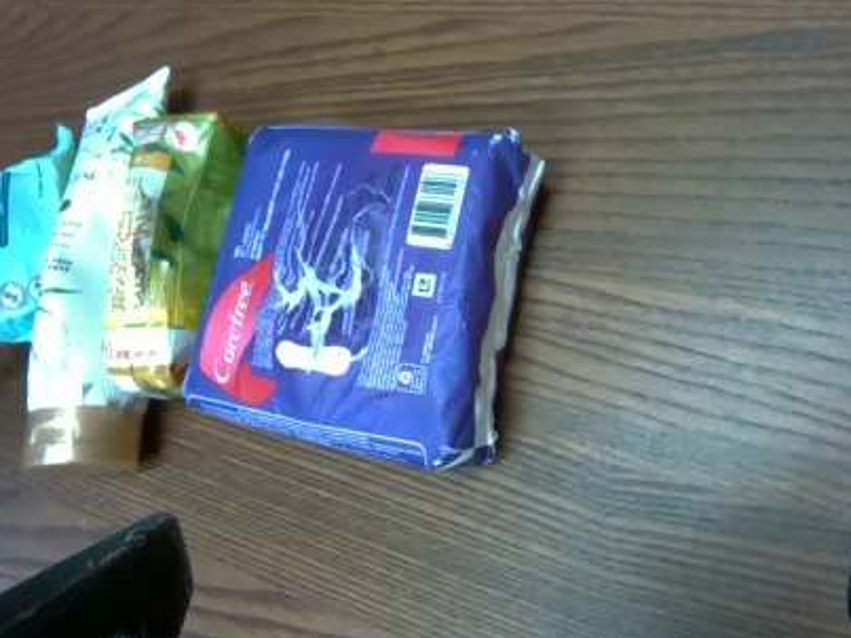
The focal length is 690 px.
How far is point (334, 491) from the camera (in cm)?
30.7
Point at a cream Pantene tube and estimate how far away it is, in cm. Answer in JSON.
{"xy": [83, 413], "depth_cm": 31.1}
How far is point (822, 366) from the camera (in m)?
0.254
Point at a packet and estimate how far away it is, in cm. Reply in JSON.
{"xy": [191, 148], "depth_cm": 31.9}
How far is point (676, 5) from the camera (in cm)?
30.4
